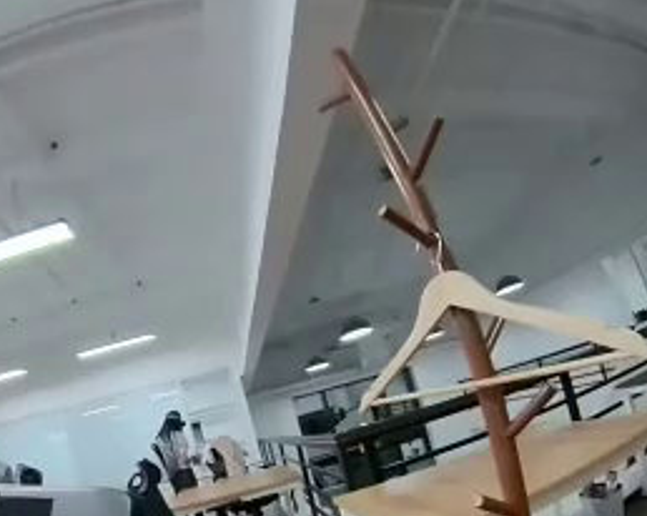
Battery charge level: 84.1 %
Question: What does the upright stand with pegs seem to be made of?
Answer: Reddish-brown wood

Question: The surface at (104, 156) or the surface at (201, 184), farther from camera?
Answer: the surface at (201, 184)

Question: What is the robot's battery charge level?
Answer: The battery charge level is 84.1 %.

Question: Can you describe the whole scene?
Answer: This is a tilted view of a bright indoor space that looks like an office, with white walls and lights on the ceiling. A brown coat rack stands in the foreground with a pale hanger on one of its pegs. Behind it are light wooden tabletops and black railings.

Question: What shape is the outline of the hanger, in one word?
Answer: Triangular

